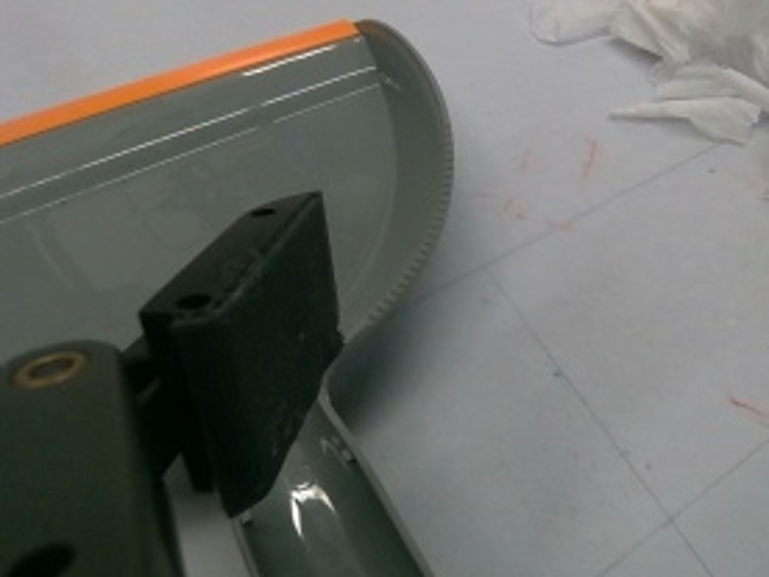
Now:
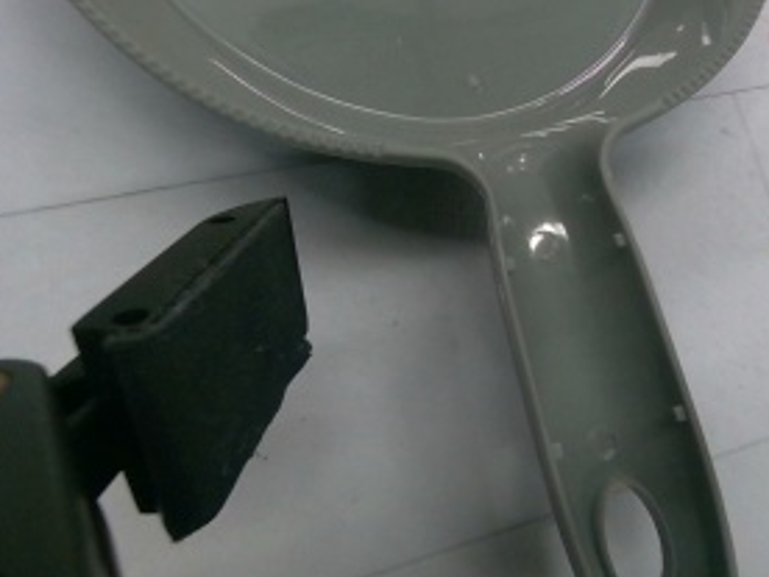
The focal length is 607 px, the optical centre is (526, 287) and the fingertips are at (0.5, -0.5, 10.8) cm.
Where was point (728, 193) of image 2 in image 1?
[501, 355]
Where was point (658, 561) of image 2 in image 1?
out of view
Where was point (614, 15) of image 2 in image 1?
[365, 238]
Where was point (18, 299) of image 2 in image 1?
out of view
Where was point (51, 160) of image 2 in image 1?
out of view
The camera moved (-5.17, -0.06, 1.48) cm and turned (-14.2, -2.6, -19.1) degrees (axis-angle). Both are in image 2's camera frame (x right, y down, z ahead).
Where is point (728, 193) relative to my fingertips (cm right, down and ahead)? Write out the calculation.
Same point in image 1: (501, 355)
Lens distortion: small
Without the rotation = (501, 355) rotated by (14.2, 2.6, 19.1) degrees = (532, 199)
Parallax in x = 532 - 728 = -196 px
Pixels from centre = 532 - 526 = 6 px
Depth = (focal length * move right - pixels from centre * move ahead) / parallax = (607 * (-5.17) - 6 * 1.48) / (-196) = (-3138.19 - 8.88) / (-196) = -3147.07 / (-196) = 16.1 cm
Right of the camera = (x - centre x) * depth / focal length = (728 - 526) * 16.1 / 607 = 5.4 cm
Down from the camera = (y - centre y) * depth / focal length = (193 - 287) * 16.1 / 607 = -2.5 cm
Offset = (right, down, depth) - fingertips = (5.4, -2.5, 16.1) - (0.5, -0.5, 10.8) = (4.9, -2.0, 5.3) cm
Would closing now pinch that exact spot? no
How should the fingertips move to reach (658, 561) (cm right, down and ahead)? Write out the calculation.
Same point in image 1: out of view, so can't triangulate
Depth by eye ≈ 13.5 cm
Right of the camera = (x - centre x) * depth / focal length = (658 - 526) * 13.5 / 607 = 2.9 cm
Down from the camera = (y - centre y) * depth / focal length = (561 - 287) * 13.5 / 607 = 6.1 cm
Offset = (right, down, depth) - fingertips = (2.9, 6.1, 13.5) - (0.5, -0.5, 10.8) = (2.4, 6.6, 2.7) cm
Would closing now pinch that exact spot? no
